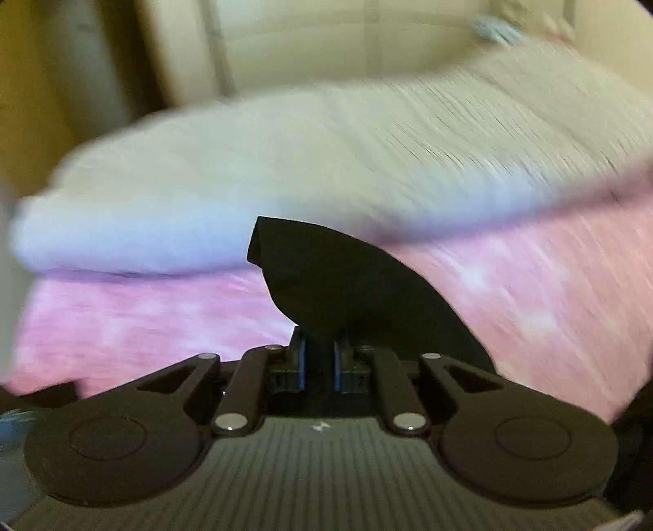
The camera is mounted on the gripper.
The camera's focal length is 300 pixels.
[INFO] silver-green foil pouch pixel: not in frame
[INFO] pixel (449,193) range from camera: 52.9 centimetres
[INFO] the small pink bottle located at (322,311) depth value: not in the image
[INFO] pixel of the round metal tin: round metal tin not visible
